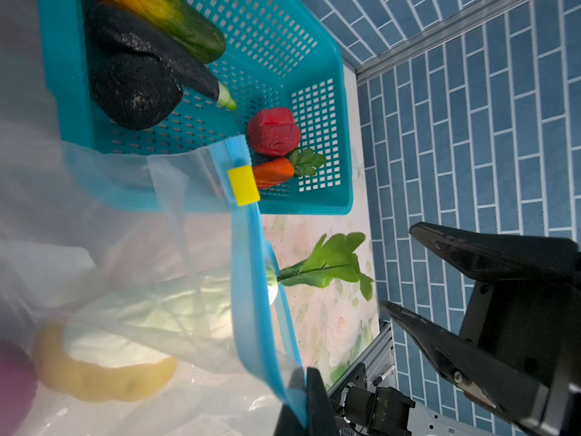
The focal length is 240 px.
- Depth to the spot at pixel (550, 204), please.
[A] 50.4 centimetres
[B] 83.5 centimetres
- [A]
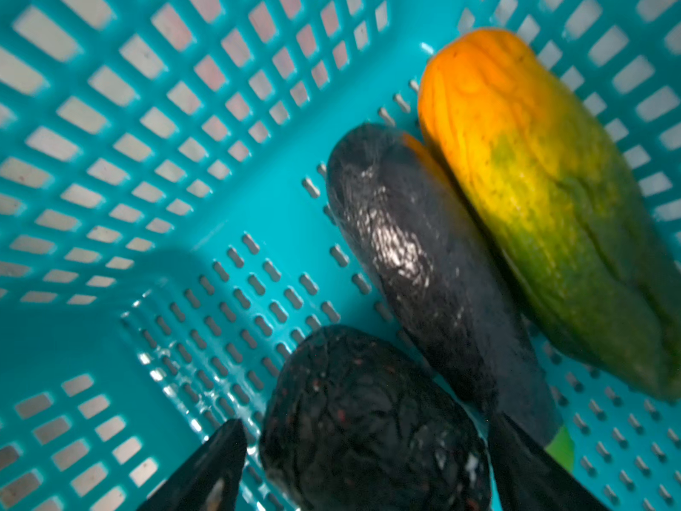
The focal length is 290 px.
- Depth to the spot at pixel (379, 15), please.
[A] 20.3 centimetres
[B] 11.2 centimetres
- [B]
